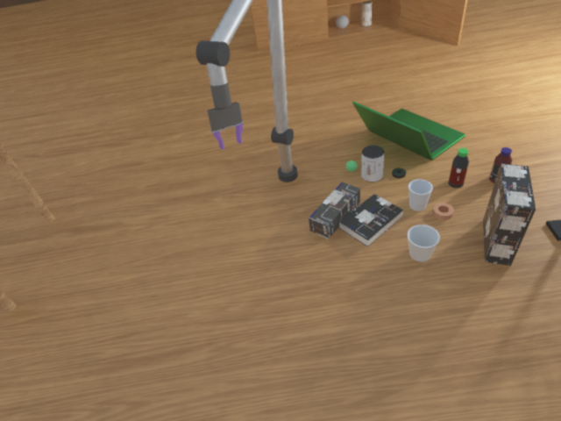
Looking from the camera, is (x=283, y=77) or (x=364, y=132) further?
(x=364, y=132)

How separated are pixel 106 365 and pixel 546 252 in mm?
1218

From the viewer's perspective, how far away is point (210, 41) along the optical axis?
0.934 m

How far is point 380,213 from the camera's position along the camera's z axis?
1248 mm

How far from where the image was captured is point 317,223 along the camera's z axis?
3.994 feet

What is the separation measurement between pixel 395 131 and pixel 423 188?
269mm

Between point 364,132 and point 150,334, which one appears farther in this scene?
point 364,132

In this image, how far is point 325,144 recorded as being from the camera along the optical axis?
1599 mm

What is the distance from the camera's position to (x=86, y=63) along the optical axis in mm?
2555

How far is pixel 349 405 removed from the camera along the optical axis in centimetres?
88.2

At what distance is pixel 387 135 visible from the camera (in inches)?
60.30

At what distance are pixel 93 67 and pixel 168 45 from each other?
48.9cm

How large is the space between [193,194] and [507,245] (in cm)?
102.3

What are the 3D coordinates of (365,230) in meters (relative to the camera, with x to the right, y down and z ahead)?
(0.258, 0.060, 1.206)

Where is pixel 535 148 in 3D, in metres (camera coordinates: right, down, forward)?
(0.906, -0.220, 1.421)

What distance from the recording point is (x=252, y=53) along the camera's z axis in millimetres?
2334

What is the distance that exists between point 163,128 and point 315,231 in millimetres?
986

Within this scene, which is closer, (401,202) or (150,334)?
(150,334)

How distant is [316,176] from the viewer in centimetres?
146.0

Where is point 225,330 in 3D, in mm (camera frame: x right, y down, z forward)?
(-145, 316, 1055)

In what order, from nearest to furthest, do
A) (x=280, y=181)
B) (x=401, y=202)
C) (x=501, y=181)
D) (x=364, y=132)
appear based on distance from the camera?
(x=501, y=181) → (x=401, y=202) → (x=280, y=181) → (x=364, y=132)

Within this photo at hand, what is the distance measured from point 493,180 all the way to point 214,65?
96.7 cm

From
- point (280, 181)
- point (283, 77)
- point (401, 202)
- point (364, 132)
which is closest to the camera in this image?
point (283, 77)
